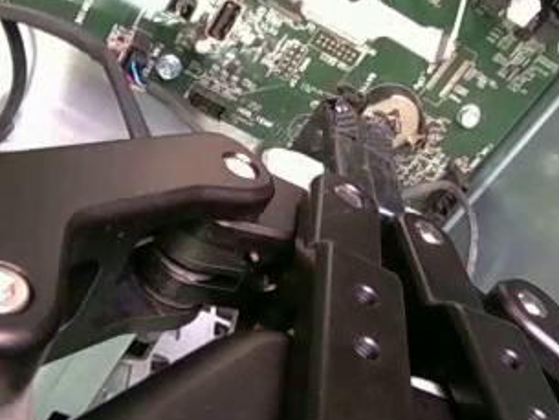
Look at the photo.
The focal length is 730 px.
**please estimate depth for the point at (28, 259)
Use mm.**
77

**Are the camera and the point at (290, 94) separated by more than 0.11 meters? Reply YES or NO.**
YES.

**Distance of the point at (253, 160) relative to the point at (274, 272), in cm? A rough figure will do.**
2

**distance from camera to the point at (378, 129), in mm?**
164

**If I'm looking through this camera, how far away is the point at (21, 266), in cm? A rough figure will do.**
8

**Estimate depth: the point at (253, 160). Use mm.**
122

